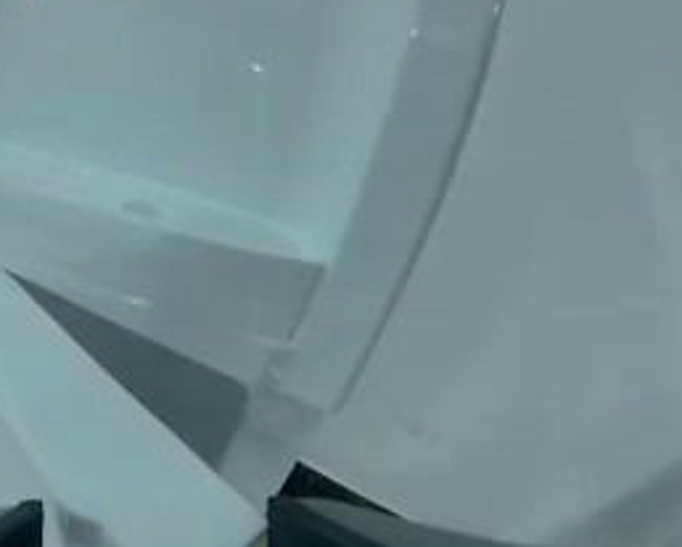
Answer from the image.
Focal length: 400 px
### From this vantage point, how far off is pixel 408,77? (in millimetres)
129 mm.

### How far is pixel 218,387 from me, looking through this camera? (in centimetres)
20.8 cm.

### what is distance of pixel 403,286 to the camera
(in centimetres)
14.9 cm.

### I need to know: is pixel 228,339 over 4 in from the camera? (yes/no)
Yes.

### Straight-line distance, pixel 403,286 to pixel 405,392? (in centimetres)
37.8 cm.

